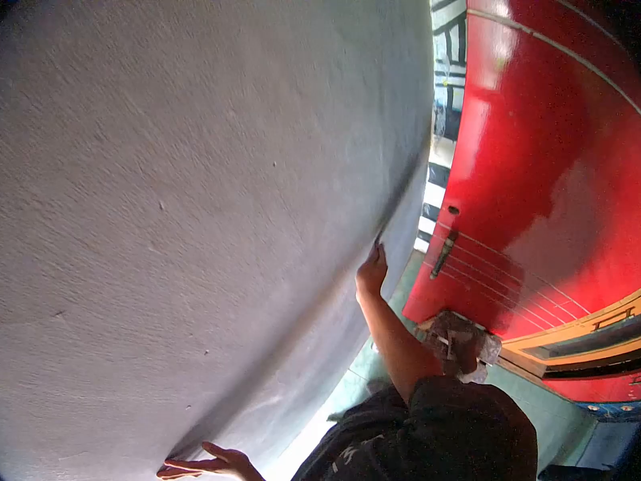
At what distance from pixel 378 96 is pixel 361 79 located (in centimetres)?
7.0

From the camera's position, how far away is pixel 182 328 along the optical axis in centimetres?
18.7

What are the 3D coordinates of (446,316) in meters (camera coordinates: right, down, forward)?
(0.427, 0.248, 0.722)

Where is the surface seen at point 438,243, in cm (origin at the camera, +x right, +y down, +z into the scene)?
(26.5, 0.6, 51.0)

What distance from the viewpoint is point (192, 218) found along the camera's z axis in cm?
16.0

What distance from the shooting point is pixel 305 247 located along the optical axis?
32.5 centimetres

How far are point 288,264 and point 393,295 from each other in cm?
132.2

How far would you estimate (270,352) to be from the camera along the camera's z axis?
1.214 feet

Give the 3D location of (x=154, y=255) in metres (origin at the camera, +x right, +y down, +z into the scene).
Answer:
(-0.113, 0.010, 0.141)

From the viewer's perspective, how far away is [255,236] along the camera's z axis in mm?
231

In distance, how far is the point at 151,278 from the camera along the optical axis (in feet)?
0.472

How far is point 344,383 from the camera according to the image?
1.289 metres

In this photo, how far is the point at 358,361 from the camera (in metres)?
1.305

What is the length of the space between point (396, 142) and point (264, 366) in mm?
500

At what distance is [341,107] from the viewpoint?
259 mm
